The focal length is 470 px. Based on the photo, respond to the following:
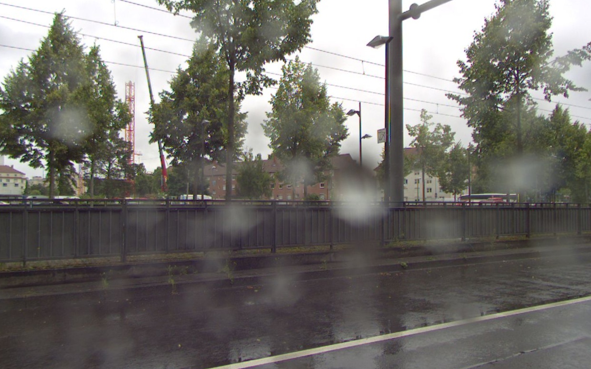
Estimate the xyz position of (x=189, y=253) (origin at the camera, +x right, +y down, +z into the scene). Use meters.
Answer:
(-1.77, 1.11, 7.60)

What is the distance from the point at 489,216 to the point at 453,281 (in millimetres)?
2280

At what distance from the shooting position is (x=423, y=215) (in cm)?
1132

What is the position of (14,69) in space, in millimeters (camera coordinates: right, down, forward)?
(-16689, -6583, 26104)

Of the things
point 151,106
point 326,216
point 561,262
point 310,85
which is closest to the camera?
point 326,216

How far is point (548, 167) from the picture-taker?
61.4 metres

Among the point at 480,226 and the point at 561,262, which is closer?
the point at 480,226

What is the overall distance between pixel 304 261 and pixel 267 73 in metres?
3.76

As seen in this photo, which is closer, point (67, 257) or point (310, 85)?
point (67, 257)

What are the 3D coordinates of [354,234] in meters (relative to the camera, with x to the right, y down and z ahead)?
(1.21, 1.01, 10.05)

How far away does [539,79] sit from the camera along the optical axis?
14784 millimetres

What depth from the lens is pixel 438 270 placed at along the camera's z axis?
1149 centimetres

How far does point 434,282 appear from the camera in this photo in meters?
11.5

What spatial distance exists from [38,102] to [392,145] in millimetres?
22266

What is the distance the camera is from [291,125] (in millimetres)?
22961

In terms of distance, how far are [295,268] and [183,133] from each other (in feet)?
93.3

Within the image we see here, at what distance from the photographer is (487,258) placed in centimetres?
1145

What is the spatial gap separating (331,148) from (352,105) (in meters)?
10.6

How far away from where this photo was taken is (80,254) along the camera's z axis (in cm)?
651

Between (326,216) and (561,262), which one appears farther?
(561,262)

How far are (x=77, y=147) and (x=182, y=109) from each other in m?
8.13

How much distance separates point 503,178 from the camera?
58073 mm

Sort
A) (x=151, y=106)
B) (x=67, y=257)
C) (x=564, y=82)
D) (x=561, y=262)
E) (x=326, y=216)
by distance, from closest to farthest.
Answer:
1. (x=67, y=257)
2. (x=326, y=216)
3. (x=564, y=82)
4. (x=561, y=262)
5. (x=151, y=106)
